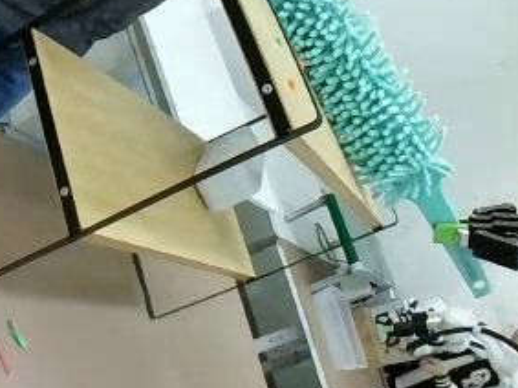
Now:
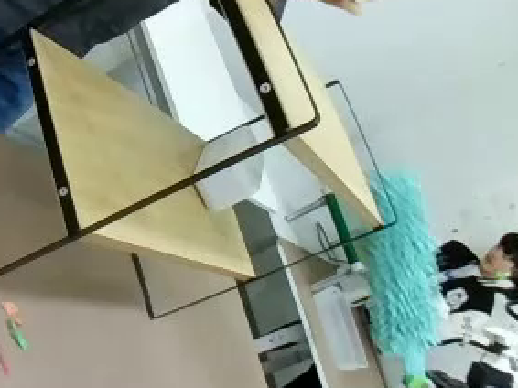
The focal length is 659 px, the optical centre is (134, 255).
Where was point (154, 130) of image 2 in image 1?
[155, 130]
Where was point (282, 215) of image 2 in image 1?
[282, 215]
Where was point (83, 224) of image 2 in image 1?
[84, 224]
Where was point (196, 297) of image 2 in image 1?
[196, 297]
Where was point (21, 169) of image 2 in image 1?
[21, 169]
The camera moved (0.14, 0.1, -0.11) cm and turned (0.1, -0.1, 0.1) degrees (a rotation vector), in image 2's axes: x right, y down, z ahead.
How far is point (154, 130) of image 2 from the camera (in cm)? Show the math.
In image 1: (155, 130)
Lens distortion: small
Without the rotation = (155, 130) rotated by (-0.1, 0.1, -0.1) degrees = (156, 131)
Shift in x = 156 - 154 = 2 px, too small to triangulate
Depth by eye ~ 74.3 cm
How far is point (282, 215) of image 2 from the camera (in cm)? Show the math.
In image 1: (282, 215)
Lens distortion: small
Without the rotation = (282, 215) rotated by (-0.1, 0.1, -0.1) degrees = (283, 216)
Shift in x = 283 - 282 = 1 px, too small to triangulate
Depth by eye ~ 232.5 cm
